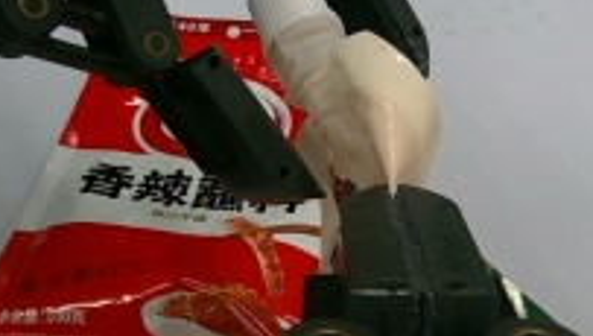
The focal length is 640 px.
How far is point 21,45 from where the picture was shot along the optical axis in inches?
4.62

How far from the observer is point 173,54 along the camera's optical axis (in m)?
0.128

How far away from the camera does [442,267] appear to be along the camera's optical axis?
3.14 inches

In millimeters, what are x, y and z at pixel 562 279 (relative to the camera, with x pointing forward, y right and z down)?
(293, 127, 53)

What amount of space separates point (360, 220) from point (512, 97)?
0.312m

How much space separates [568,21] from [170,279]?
1.057 ft

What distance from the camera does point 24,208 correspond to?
31.8 centimetres

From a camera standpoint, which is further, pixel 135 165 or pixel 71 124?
pixel 71 124

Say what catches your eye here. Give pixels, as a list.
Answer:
- cream spouted pouch (372,103)

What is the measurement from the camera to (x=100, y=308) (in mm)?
260

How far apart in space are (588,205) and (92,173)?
255 mm

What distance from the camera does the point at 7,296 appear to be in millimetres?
271

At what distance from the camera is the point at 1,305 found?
0.268 m

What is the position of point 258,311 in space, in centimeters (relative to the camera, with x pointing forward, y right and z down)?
(25.8, -1.5, 5.9)

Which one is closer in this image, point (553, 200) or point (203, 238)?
point (203, 238)

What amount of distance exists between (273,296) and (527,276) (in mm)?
123

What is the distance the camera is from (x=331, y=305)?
8.2 centimetres

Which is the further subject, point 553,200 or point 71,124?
point 71,124
